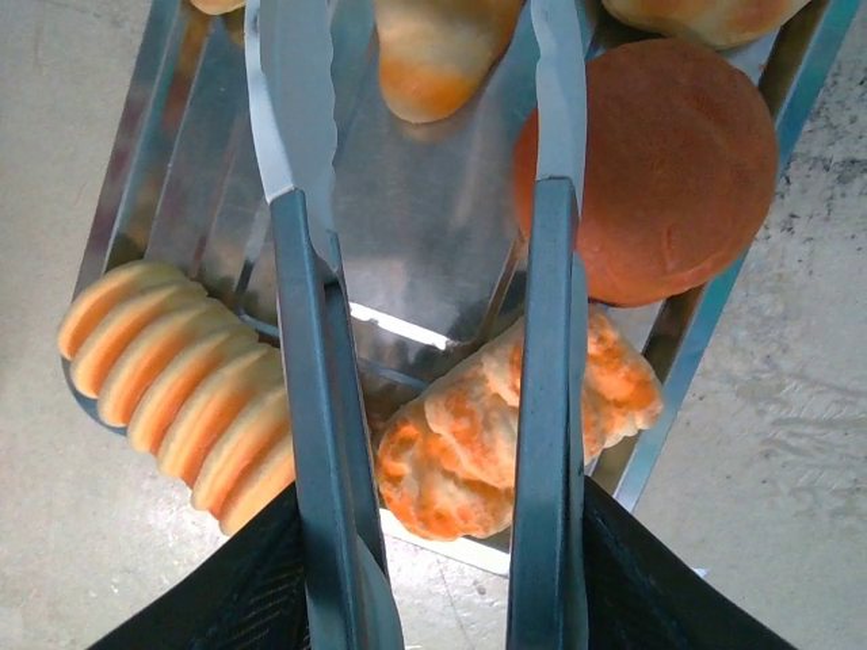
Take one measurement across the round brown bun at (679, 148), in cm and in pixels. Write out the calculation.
Real size ≈ 8.6 cm
Endpoints: (671, 293), (686, 42)
Apparent size = √((686 - 671)² + (293 - 42)²) = 251 px
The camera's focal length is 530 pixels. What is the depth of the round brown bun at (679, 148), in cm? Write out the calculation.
Depth = focal length × real size / apparent size = 530 × 8.6 / 251 = 18.2 cm
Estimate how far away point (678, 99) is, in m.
0.170
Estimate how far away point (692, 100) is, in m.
0.170
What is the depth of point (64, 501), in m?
0.252
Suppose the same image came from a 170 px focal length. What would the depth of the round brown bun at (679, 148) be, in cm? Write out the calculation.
Depth = focal length × real size / apparent size = 170 × 8.6 / 251 = 5.8 cm
